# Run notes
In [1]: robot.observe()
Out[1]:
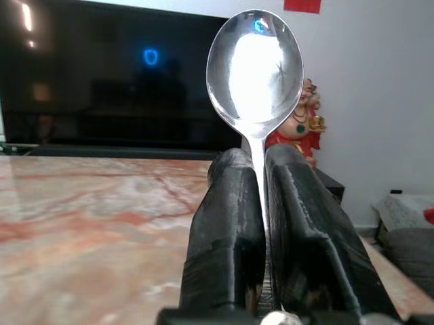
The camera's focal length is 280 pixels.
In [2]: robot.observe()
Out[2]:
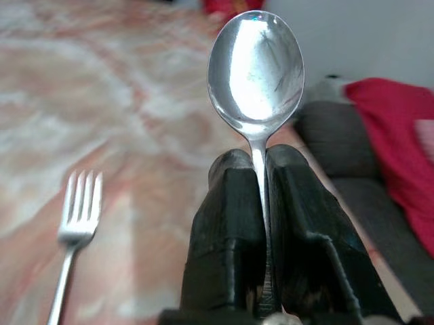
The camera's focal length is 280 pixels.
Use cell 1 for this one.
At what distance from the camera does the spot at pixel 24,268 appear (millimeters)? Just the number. 356
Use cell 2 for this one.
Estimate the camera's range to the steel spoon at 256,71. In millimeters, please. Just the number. 118
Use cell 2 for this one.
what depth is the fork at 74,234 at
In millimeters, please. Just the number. 186
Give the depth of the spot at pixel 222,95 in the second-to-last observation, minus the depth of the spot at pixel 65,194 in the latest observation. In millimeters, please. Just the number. -95
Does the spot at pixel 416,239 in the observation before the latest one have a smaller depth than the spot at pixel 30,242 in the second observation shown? No
